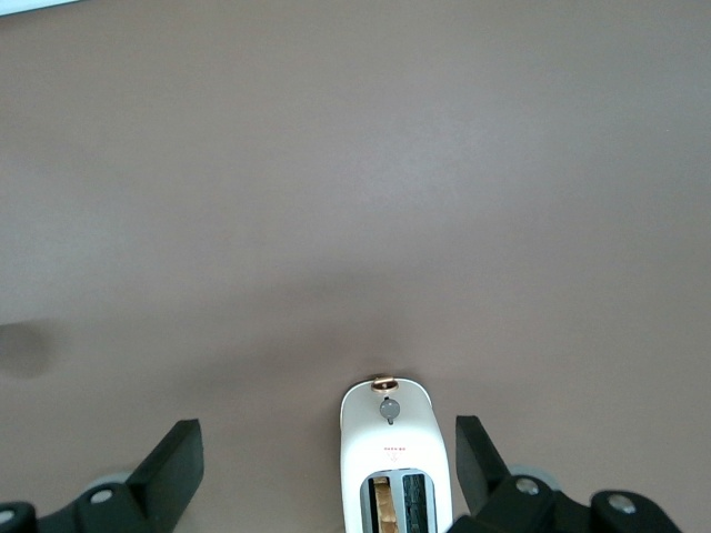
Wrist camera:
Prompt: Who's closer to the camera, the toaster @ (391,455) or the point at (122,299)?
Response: It looks like the toaster @ (391,455) is nearer.

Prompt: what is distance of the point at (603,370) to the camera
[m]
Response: It's about 0.643m away.

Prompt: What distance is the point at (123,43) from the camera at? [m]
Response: Approximately 0.593m.

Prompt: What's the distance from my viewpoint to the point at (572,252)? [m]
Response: About 0.620m from the camera.

